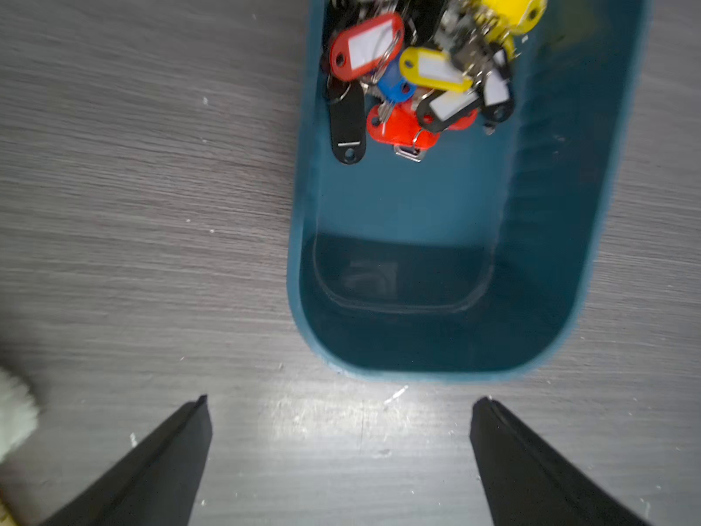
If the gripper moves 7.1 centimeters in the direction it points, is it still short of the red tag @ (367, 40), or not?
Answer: yes
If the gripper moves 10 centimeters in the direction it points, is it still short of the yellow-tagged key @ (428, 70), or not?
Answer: yes
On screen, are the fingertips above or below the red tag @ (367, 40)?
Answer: below
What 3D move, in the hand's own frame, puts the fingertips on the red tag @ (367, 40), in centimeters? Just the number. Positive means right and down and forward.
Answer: [+1.9, -11.3, +13.1]
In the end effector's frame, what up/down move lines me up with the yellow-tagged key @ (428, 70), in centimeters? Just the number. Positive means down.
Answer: -10.1
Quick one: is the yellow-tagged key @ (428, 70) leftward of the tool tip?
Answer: no
